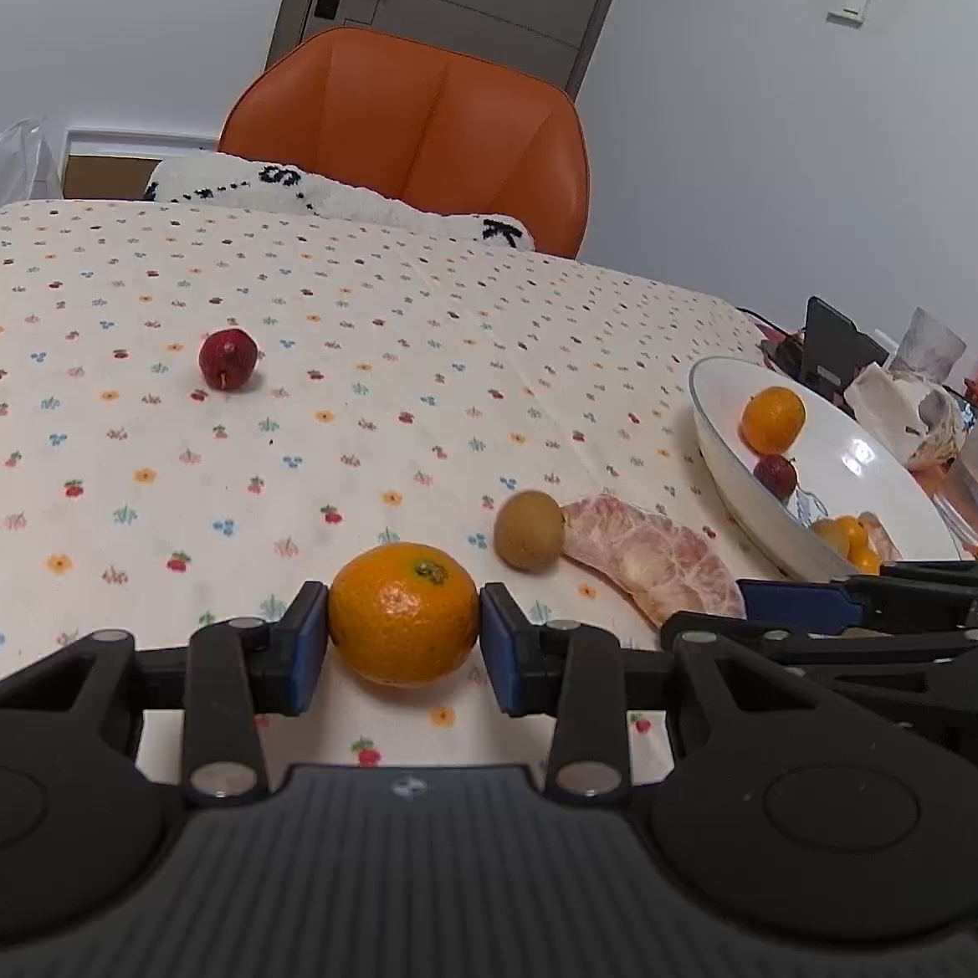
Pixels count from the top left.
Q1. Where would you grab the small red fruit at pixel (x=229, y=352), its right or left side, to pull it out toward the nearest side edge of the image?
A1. Left.

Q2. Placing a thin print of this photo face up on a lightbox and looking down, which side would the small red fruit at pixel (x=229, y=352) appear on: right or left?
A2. Left.

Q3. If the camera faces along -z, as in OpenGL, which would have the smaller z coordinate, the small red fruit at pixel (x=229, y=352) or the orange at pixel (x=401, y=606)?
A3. The small red fruit.

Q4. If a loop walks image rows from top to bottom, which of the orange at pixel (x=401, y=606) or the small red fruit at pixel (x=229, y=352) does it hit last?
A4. The orange.

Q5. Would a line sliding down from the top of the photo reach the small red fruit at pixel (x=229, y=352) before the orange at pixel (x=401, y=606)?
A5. Yes.

